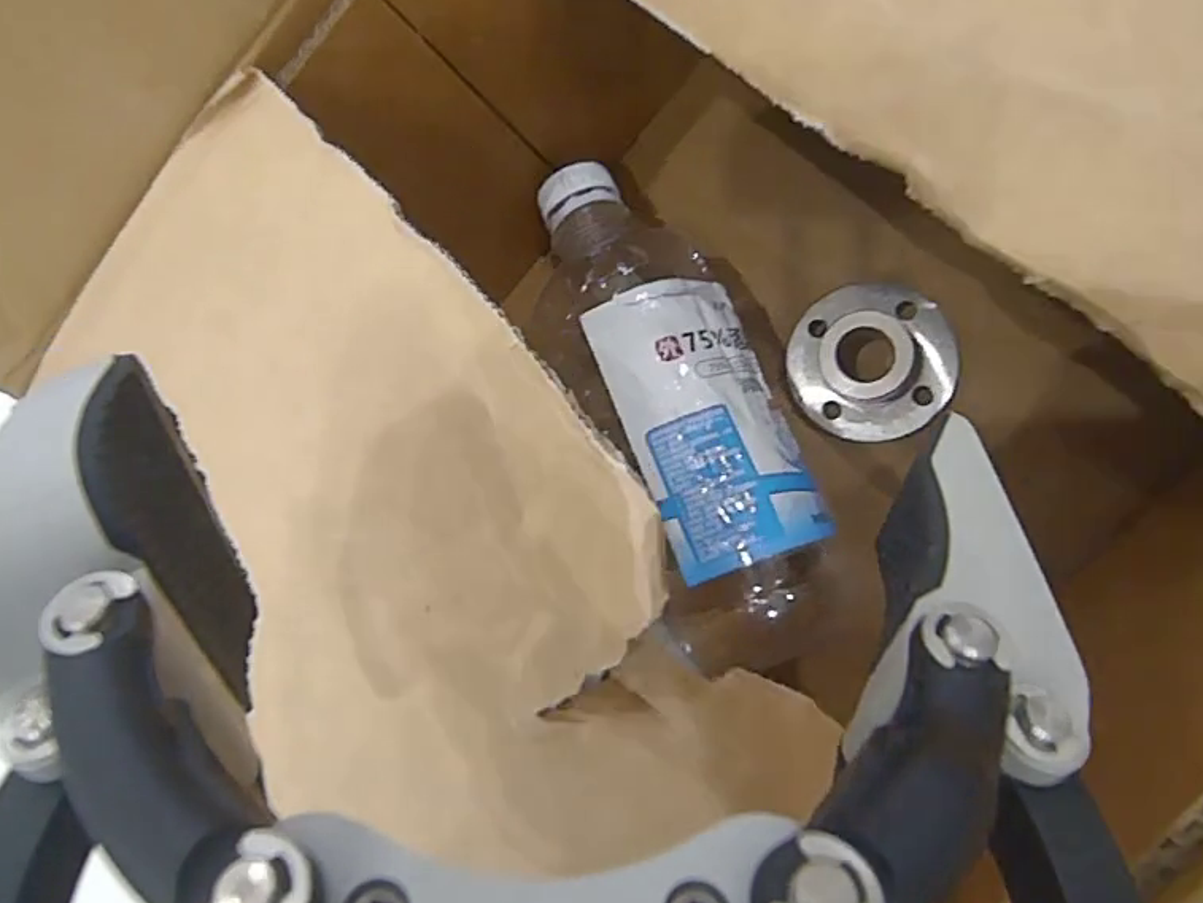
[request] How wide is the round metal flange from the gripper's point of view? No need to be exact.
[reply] I'd say 6 centimeters.
